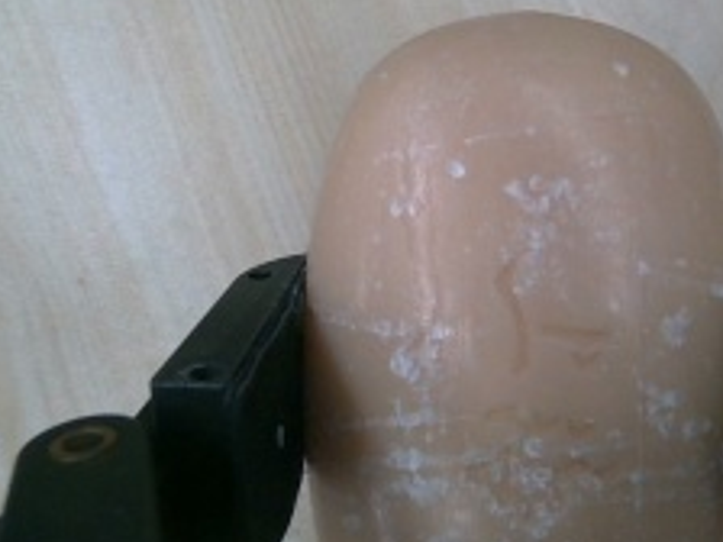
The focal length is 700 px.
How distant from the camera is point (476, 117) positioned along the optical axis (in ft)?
0.239

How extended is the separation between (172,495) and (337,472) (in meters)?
0.018

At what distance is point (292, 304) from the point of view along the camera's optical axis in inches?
3.36

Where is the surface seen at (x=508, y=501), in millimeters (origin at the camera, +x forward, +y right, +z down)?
(69, 15, 23)

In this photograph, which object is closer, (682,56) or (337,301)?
(337,301)

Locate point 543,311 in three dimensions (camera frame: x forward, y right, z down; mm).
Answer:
(69, 18, 4)

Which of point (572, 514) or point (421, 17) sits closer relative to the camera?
point (572, 514)

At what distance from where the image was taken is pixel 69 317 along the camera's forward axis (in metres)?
0.166

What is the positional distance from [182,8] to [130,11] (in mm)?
12

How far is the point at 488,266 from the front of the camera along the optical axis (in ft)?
0.230

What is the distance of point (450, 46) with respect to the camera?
7.9 cm

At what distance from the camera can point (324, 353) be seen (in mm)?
81

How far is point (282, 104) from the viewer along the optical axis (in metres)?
0.164

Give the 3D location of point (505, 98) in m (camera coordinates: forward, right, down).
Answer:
(0.073, 0.015, -0.018)

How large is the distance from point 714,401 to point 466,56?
0.047 meters

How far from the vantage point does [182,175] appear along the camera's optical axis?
0.165 m

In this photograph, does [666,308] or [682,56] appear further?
[682,56]

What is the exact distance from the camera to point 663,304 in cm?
7.0

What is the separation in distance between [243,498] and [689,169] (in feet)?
0.190
